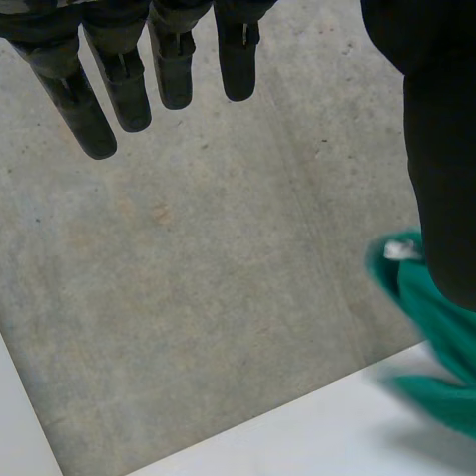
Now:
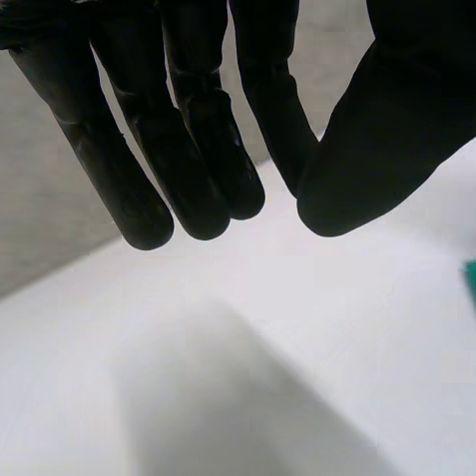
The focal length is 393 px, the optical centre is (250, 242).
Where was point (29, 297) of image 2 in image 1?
[232, 448]
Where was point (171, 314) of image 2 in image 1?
out of view
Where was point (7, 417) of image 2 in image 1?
out of view
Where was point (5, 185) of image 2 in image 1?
[224, 356]
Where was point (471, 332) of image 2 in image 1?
out of view
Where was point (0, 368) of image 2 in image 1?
out of view
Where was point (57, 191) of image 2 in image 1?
[256, 362]
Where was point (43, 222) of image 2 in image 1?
[244, 384]
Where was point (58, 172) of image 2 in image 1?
[259, 348]
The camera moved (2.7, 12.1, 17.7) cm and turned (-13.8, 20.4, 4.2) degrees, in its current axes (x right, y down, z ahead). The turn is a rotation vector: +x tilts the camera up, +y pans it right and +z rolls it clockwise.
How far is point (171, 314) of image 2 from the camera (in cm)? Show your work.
Match in image 1: out of view, so can't triangulate
Depth by eye ≈ 35.7 cm
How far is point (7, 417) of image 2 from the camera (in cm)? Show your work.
Match in image 1: out of view, so can't triangulate
Depth by eye ≈ 28.3 cm
